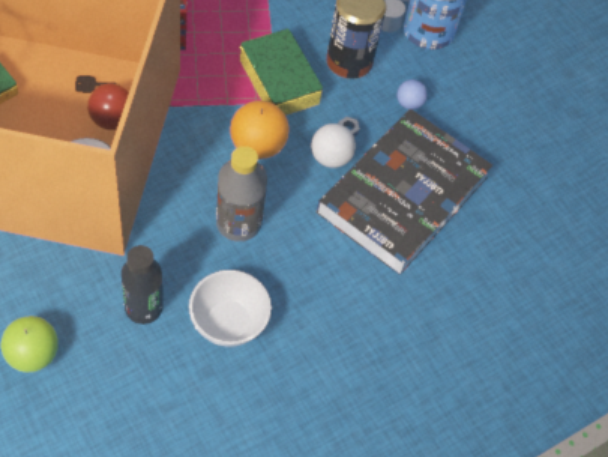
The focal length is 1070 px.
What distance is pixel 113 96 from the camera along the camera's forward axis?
134.4 centimetres

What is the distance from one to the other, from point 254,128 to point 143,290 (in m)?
0.275

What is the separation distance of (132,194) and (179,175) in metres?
0.106

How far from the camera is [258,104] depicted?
1356 millimetres

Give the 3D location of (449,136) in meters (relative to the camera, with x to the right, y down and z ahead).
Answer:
(0.191, -0.121, 1.406)

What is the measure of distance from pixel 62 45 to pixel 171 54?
18.8 centimetres

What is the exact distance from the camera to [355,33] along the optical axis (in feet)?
4.562

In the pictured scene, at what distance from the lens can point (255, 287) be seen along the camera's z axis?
126.6 cm

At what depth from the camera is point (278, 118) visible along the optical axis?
1.352 m

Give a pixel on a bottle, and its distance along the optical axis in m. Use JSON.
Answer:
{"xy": [240, 196], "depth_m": 1.241}

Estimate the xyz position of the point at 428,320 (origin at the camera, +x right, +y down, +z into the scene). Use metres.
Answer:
(0.150, 0.112, 1.300)

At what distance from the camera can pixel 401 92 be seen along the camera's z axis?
143.5cm

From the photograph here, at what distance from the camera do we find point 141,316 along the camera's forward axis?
1242 millimetres

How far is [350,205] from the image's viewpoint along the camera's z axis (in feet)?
4.387
